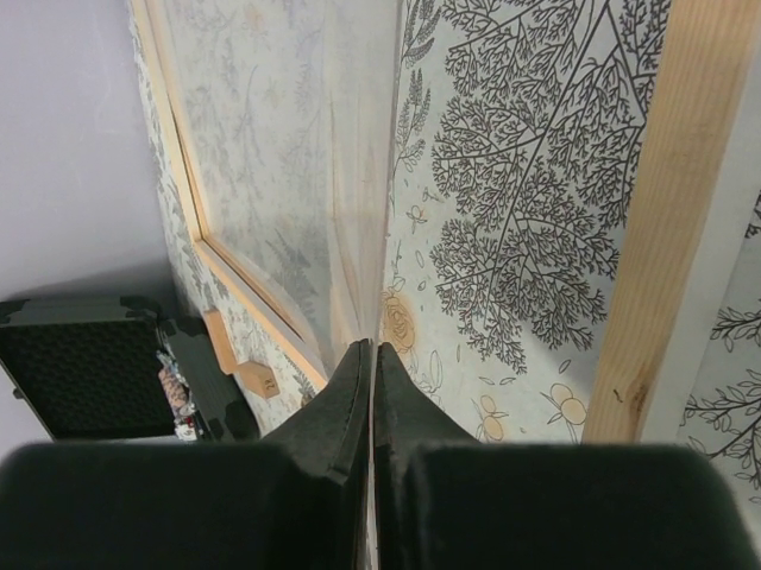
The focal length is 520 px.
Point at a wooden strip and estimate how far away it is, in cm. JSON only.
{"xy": [716, 29], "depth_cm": 9.7}
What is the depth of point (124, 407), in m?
0.82
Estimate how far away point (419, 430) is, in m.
0.08
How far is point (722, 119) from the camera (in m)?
0.10
